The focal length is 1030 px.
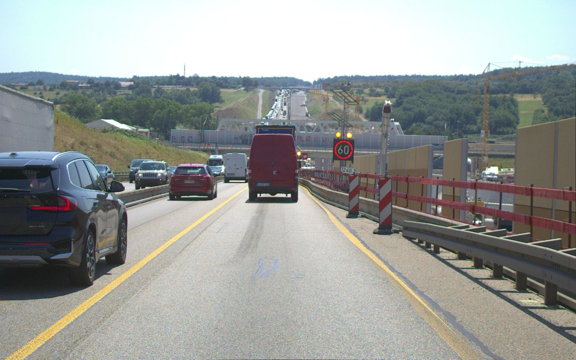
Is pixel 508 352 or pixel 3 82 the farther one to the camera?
pixel 3 82

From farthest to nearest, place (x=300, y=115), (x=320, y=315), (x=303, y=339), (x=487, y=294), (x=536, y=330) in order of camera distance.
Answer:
1. (x=300, y=115)
2. (x=487, y=294)
3. (x=320, y=315)
4. (x=536, y=330)
5. (x=303, y=339)

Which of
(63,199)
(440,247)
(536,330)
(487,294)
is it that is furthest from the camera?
(440,247)

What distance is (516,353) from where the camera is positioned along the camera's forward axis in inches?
324

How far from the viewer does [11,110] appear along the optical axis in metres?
34.5

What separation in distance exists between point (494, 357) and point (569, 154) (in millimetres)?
21542

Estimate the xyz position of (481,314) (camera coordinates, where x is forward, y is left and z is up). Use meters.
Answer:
(10.30, -1.96, -1.38)

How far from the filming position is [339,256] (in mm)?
16541

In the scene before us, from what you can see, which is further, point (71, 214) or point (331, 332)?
point (71, 214)

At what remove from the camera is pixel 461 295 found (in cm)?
1170

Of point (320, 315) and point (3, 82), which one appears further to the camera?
point (3, 82)

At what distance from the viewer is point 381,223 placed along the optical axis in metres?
25.5

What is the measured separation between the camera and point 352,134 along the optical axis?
67.8 m

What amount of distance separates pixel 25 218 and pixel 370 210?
19.4 metres

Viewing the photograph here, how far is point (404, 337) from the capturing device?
29.7ft

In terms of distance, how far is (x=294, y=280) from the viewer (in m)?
13.1

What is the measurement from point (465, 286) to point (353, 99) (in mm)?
55828

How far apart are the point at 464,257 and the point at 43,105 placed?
26.0 meters

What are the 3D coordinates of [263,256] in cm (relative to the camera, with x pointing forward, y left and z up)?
(1639, 36, -127)

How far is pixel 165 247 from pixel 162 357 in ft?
32.9

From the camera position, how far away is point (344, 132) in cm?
6723

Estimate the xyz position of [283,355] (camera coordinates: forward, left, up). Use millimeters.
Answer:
(8126, 23, -1406)

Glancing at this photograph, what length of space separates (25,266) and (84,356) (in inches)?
126
